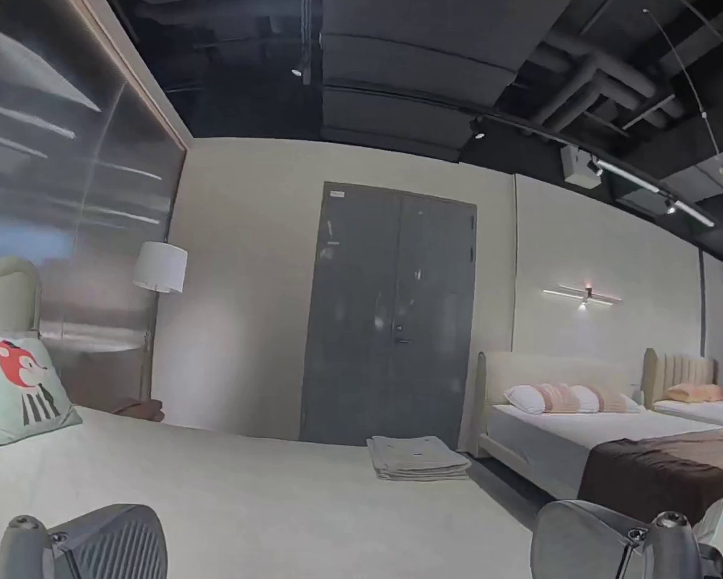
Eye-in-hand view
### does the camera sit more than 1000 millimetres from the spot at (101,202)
yes

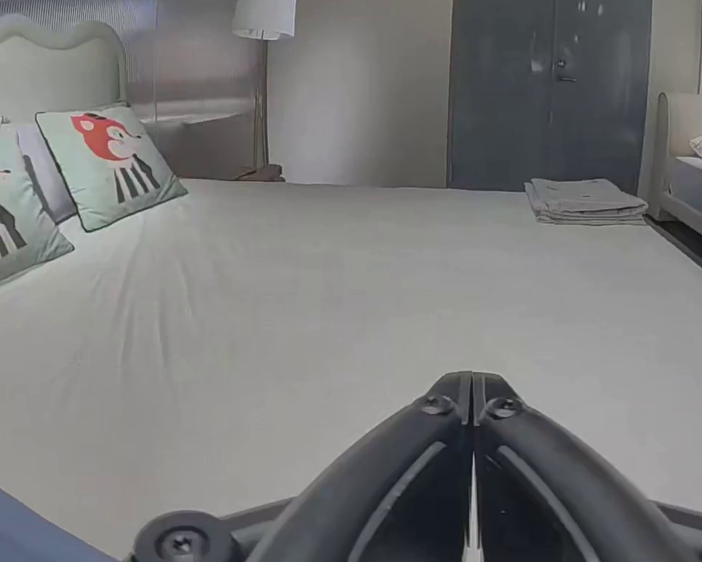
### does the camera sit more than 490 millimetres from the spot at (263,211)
yes

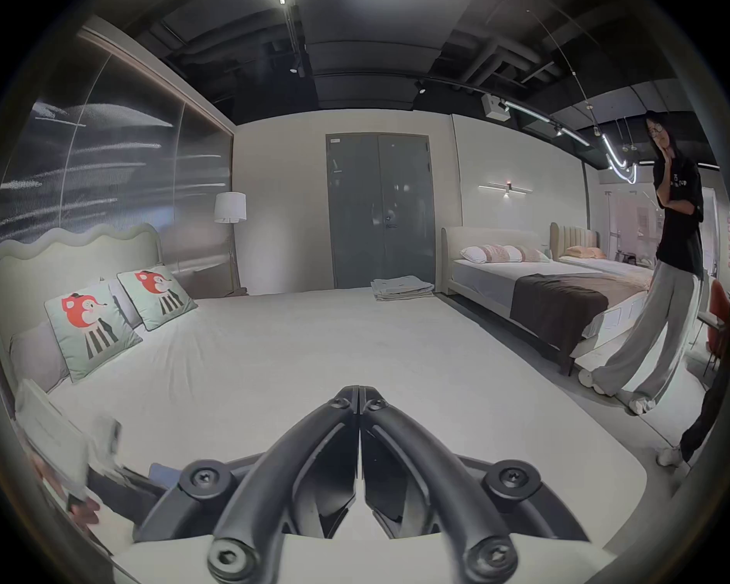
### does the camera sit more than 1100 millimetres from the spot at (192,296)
yes

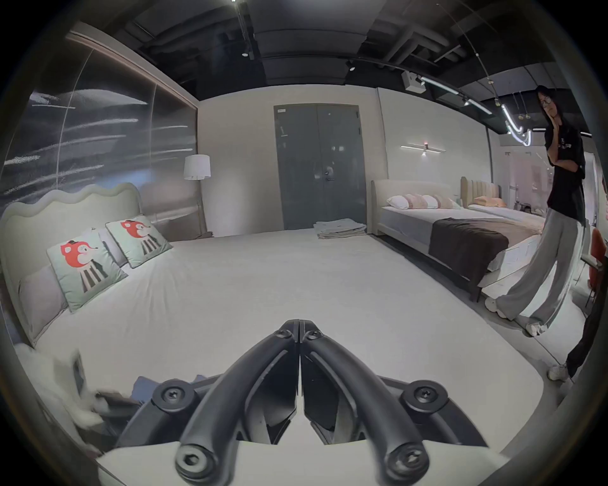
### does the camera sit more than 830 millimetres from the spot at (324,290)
no

